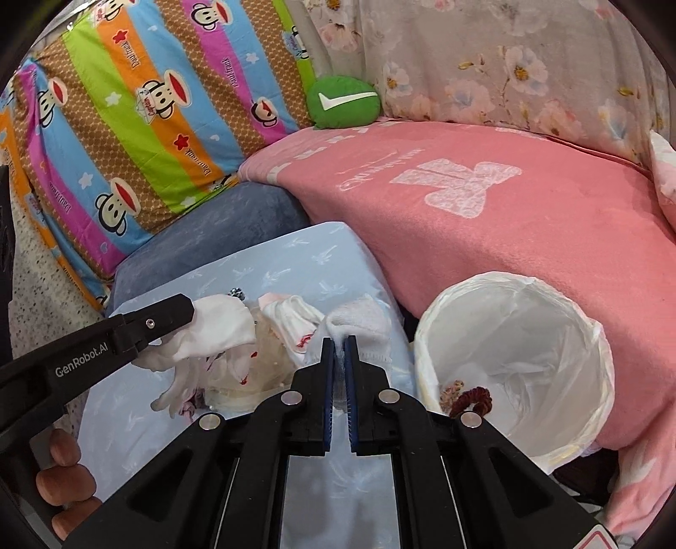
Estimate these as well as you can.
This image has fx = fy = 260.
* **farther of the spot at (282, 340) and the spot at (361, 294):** spot at (361, 294)
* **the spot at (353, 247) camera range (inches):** 17.9
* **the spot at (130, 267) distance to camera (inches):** 28.2
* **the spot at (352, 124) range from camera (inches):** 41.2
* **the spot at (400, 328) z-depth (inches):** 12.5
